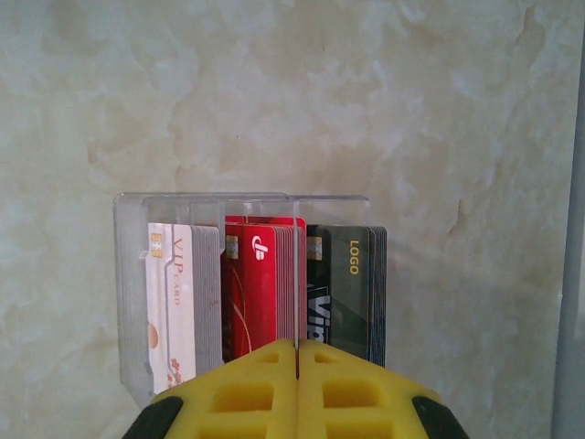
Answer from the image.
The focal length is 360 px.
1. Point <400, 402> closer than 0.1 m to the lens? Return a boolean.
true
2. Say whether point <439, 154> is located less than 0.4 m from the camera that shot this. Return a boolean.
true
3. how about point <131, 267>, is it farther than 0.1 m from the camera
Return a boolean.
true
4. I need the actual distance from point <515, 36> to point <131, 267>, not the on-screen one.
around 0.315 m
